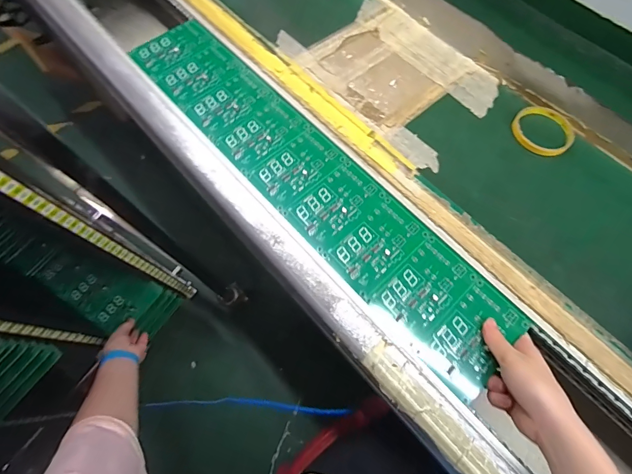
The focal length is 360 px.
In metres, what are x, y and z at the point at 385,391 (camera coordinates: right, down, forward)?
(0.075, 0.162, 0.383)

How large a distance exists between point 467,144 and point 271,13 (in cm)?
40.1

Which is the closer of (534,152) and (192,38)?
(534,152)

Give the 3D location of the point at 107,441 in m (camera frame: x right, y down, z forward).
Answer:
(-0.217, 0.215, 0.415)

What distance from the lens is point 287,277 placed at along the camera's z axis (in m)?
0.431

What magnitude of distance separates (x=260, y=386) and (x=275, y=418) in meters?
0.101

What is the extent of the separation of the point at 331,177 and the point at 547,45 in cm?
194.0

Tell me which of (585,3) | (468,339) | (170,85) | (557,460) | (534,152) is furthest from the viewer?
(585,3)

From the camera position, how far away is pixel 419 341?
1.320ft

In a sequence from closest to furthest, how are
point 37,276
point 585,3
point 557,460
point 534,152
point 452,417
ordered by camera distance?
point 557,460 < point 452,417 < point 534,152 < point 37,276 < point 585,3

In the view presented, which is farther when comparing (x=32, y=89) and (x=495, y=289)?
(x=32, y=89)

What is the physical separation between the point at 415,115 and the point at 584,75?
1.712 m

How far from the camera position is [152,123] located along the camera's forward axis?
0.532 meters

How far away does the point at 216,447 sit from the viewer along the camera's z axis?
1.081 m

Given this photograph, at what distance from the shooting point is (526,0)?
1.697 metres

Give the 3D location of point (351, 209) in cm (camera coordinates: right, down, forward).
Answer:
(4.8, -3.7, 46.9)

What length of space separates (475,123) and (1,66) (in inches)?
78.95

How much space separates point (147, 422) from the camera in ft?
3.721

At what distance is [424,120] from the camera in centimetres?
51.0

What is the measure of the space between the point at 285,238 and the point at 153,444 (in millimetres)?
981

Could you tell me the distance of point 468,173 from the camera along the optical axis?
47.5 cm

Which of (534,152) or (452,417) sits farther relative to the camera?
(534,152)

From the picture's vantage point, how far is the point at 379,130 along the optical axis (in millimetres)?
505
